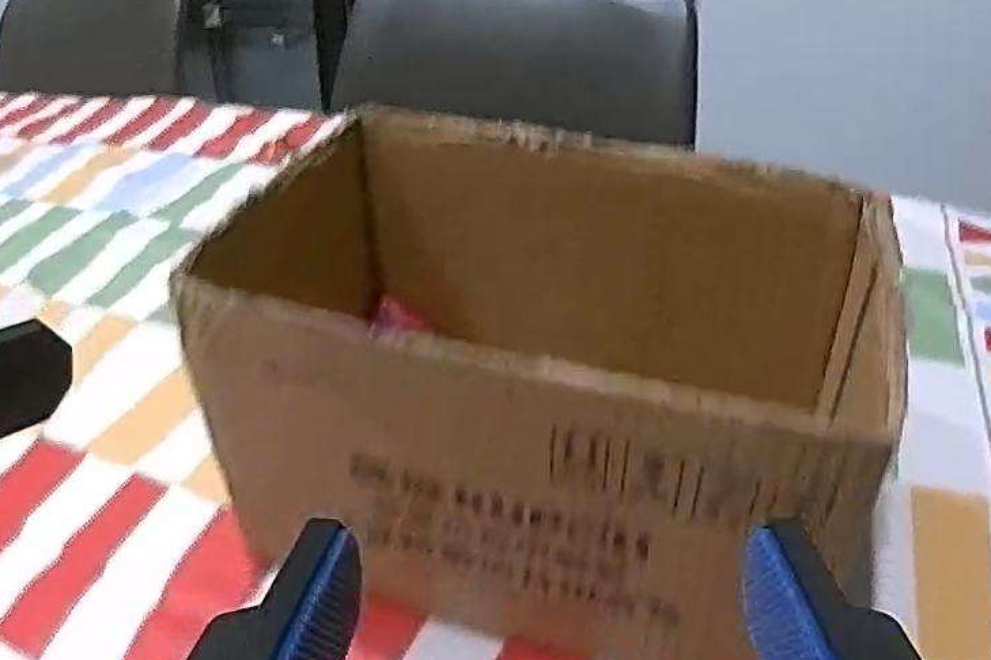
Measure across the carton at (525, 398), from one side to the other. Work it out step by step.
True size ≈ 19.9 cm
Edge pixels: (471, 625), (588, 139)
Apparent size = √((588 − 471)² + (625 − 139)²) = 500 px
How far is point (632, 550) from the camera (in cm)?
25.0
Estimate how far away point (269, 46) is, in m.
1.774
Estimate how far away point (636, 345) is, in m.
0.383
